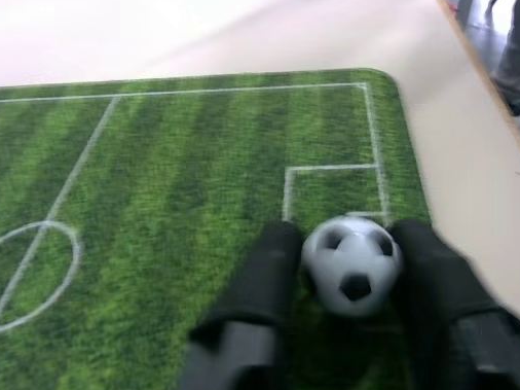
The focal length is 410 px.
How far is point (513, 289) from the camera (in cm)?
10.4
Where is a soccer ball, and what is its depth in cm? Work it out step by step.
Pixel: (350, 263)
Edges: (325, 308), (372, 221)
Span in pixels = √((372 − 325)² + (308 − 221)²) = 99 px
Physical span ≈ 2.2 cm
Distance = focal length × physical span ÷ span in pixels = 410 × 2.2 ÷ 99 = 9.1 cm
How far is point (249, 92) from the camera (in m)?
0.174
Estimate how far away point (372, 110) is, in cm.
15.7
